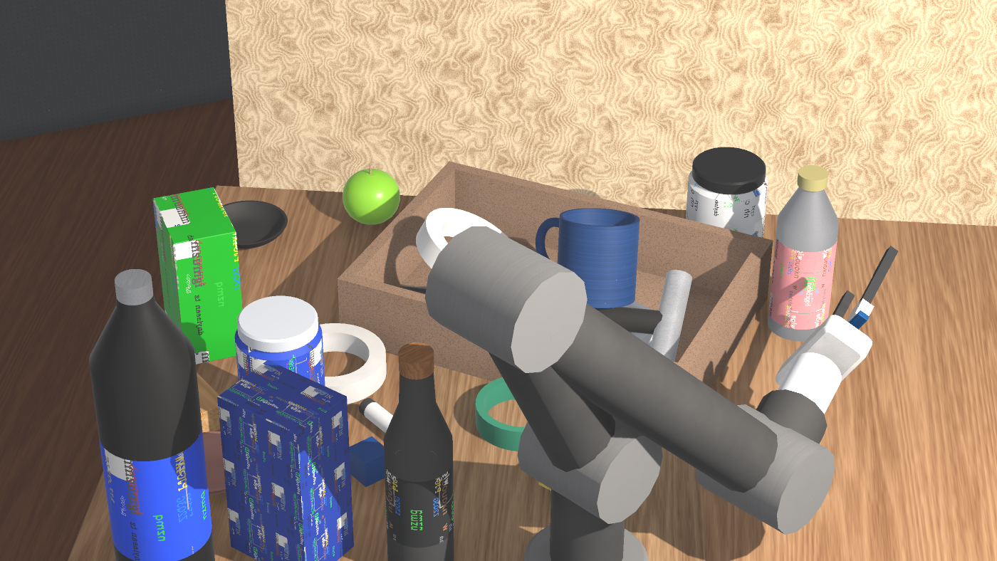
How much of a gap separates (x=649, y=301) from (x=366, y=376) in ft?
1.10

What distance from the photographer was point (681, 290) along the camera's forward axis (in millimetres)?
2069

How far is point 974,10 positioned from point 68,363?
190.7 centimetres

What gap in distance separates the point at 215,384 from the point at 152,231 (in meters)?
1.99

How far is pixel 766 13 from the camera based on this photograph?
2.38 m

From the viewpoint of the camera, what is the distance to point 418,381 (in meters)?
1.73

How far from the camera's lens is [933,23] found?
2368 mm

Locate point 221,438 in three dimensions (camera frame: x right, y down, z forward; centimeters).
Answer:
(-24.3, 13.8, 179.7)

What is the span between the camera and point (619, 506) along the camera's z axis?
172.3 centimetres

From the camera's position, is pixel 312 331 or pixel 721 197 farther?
pixel 721 197

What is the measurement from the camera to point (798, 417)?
1820 mm

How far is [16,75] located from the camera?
4.24 m

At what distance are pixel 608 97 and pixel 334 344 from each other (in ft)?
1.77

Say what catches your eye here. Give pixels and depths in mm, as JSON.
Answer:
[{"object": "bottle", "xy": [150, 431], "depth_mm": 1710}, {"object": "mug", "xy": [597, 252], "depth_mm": 2058}]

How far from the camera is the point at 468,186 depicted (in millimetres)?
2281

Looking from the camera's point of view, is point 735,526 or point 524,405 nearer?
point 524,405

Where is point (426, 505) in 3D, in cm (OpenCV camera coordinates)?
(-6.3, 19.5, 178.1)
